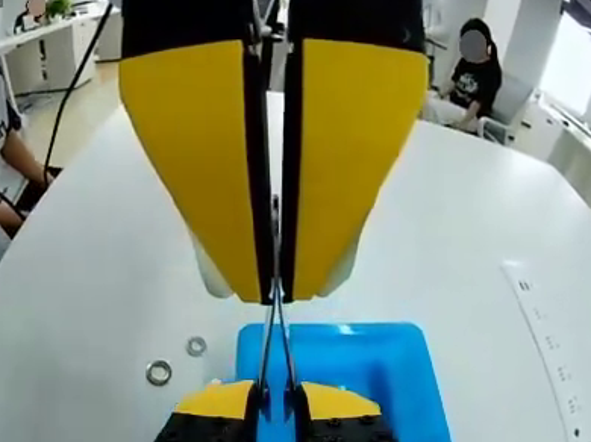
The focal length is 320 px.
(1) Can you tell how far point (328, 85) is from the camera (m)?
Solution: 0.046 m
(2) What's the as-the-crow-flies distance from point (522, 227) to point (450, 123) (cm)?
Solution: 162.2 cm
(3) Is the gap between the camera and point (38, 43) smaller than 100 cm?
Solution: No
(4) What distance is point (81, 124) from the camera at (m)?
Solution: 1.951 m
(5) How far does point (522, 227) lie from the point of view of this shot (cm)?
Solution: 42.8 cm
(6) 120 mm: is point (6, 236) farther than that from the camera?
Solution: Yes
